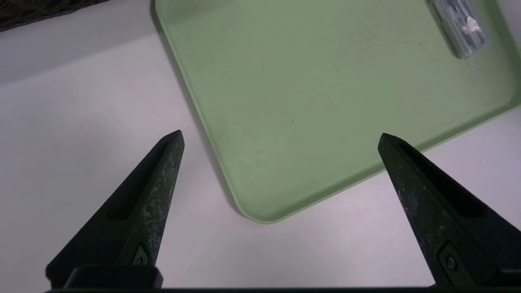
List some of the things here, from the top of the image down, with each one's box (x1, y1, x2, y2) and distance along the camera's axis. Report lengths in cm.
- green tray: [155, 0, 521, 223], 28.1 cm
- clear plastic box: [433, 0, 490, 58], 30.1 cm

